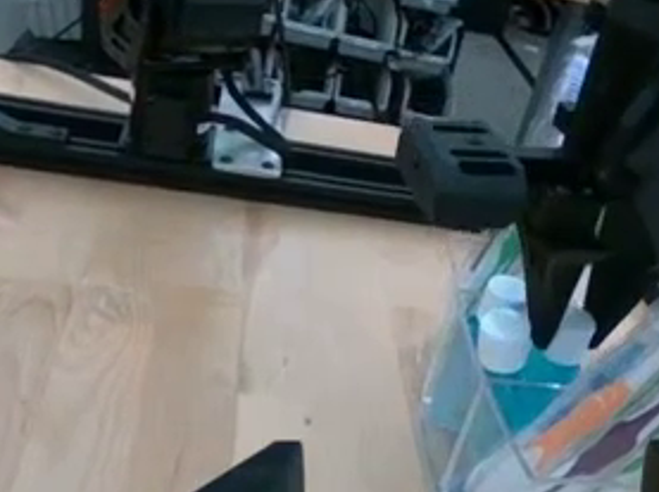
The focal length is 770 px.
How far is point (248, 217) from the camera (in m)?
0.545
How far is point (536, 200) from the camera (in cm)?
29.3
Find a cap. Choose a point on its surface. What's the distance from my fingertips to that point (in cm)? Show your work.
Where the fingertips would meet: pixel (472, 469), depth ≈ 10.9 cm
Cap: pixel (503, 324), depth ≈ 35.0 cm
Forward = object depth − fingertip depth = 35.0 − 10.9 = 24.1 cm
Right of the fingertips ≈ 3.7 cm
Down from the fingertips ≈ -2.5 cm
Total distance = √(forward² + right² + down²) = √(24.1² + 3.7² + (-2.5)²) = 24.5 cm
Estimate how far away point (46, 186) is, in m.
0.516
